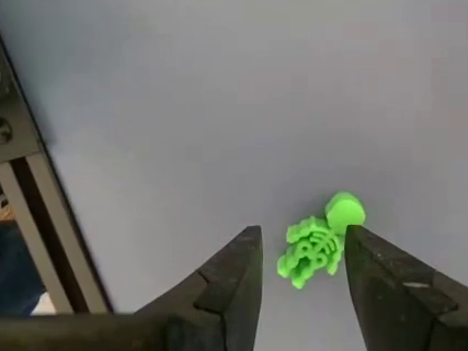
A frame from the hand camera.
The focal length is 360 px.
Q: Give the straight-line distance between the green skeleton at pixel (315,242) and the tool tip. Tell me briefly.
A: The gap is 1.0 centimetres.
